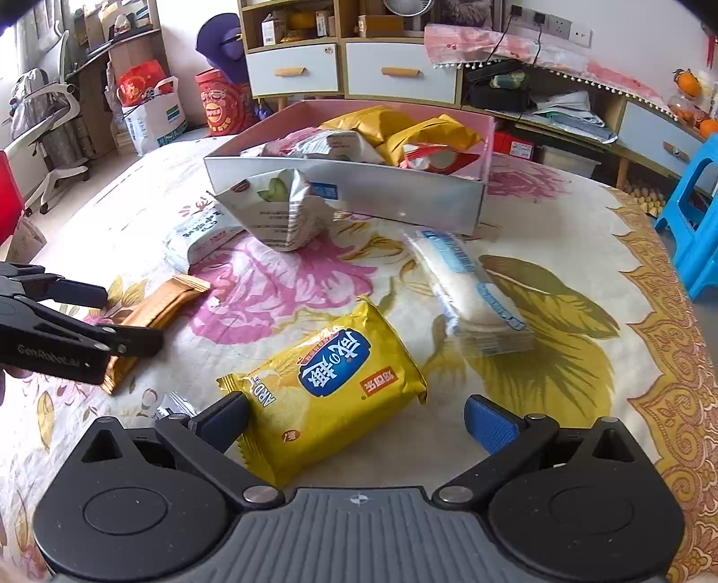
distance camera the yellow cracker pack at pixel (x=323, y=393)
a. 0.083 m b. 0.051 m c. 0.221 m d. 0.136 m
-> d.
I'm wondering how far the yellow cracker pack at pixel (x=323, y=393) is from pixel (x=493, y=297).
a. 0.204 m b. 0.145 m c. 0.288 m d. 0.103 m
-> d.
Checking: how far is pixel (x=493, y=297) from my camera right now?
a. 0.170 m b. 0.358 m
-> a.
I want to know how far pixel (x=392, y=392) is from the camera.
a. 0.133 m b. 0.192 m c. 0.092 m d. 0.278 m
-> a.
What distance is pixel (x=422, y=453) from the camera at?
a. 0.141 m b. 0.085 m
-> a.
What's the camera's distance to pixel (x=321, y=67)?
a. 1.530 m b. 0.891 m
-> b.
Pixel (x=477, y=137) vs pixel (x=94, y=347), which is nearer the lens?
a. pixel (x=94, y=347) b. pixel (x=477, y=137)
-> a.
